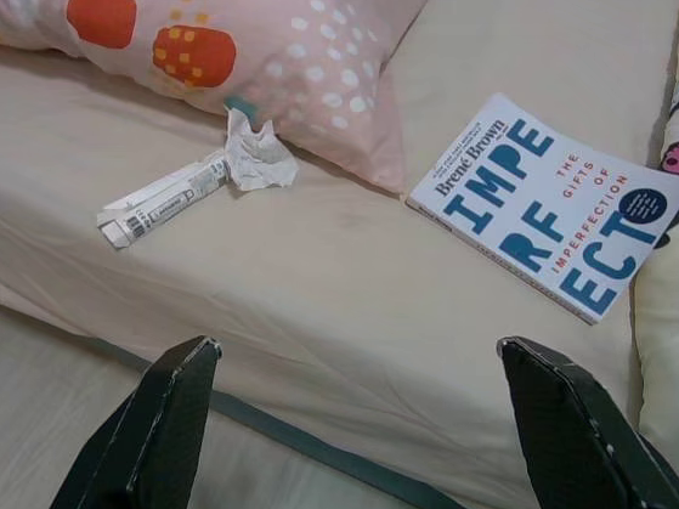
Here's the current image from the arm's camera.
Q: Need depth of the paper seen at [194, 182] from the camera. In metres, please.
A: About 0.449 m from the camera.
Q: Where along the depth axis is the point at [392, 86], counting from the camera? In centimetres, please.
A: It's 56.8 cm away.
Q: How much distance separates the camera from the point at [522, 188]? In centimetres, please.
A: Roughly 47.9 cm from the viewpoint.
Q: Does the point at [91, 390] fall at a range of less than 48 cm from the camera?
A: No
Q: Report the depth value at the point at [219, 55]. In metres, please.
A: Its depth is about 0.434 m.
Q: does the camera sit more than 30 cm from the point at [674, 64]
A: Yes
